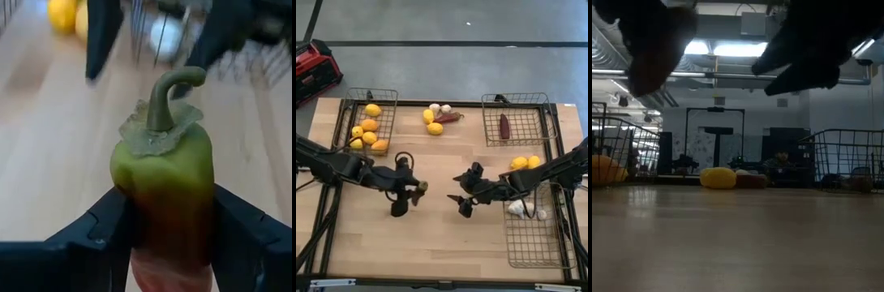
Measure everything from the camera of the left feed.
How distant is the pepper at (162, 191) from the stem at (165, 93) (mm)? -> 32mm.
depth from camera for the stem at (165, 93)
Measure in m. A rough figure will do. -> 0.09m.
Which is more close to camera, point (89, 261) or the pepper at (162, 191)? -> Point (89, 261).
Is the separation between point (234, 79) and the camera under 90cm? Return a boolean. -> True
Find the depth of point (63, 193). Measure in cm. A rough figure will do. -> 29cm.
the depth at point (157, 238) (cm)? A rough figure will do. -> 9cm.
